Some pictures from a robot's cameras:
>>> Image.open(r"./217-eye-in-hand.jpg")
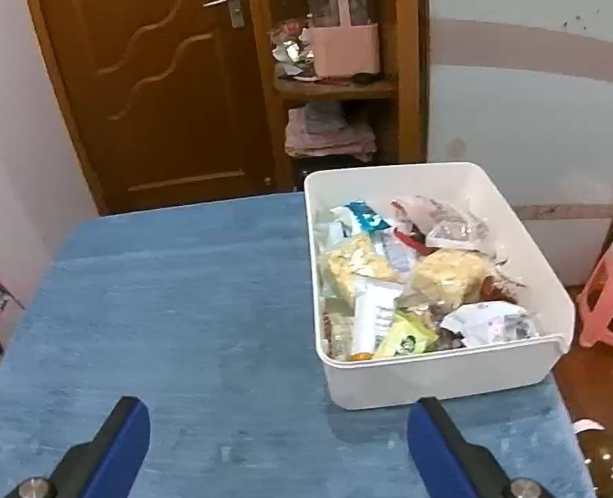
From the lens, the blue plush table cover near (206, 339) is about 460 mm away.
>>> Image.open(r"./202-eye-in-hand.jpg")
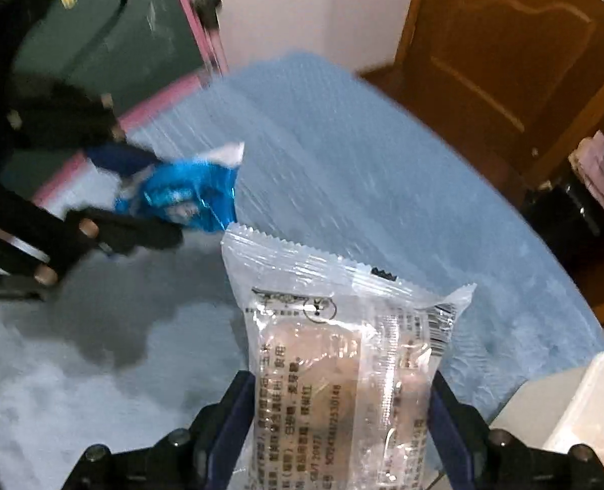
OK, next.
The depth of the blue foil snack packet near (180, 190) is 122 mm.
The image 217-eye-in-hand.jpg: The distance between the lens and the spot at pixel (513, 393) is 368 mm.
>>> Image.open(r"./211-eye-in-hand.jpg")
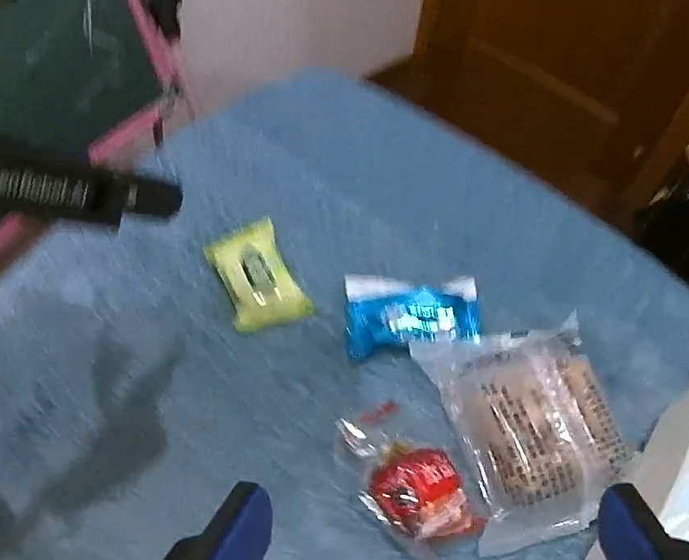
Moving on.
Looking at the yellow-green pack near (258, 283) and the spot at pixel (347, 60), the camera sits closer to the yellow-green pack near (258, 283).
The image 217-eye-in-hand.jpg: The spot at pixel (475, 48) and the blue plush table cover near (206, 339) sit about 883 mm from each other.
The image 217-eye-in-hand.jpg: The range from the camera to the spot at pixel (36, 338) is 478 mm.
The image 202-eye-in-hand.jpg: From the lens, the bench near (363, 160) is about 259 mm away.
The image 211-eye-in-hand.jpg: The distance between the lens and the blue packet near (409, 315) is 280 mm.
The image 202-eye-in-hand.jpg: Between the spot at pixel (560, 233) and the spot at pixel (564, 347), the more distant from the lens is the spot at pixel (560, 233).
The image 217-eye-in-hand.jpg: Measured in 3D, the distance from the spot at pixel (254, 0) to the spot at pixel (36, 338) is 1325 mm.
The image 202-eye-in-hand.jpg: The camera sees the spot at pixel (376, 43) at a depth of 1173 mm.
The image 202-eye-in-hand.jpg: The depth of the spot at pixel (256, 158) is 262 mm.
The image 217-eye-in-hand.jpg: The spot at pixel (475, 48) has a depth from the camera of 879 mm.
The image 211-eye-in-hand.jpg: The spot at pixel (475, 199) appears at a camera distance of 359 mm.
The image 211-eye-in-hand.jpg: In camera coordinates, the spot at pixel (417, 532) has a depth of 209 mm.
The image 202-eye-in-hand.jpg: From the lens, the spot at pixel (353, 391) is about 89 mm away.
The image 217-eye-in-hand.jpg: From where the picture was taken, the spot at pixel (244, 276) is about 540 mm away.
